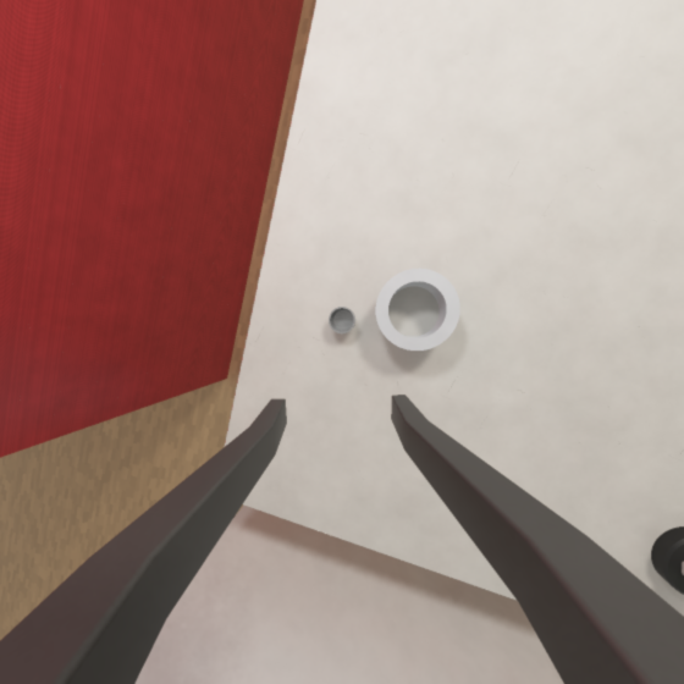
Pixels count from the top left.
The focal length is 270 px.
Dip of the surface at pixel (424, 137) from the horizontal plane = 0°
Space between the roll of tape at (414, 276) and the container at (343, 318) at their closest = 3cm
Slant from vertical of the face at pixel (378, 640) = 0°
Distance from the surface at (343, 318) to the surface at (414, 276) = 12cm
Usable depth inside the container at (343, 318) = 2cm
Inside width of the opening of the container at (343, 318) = 4cm
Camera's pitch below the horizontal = 81°
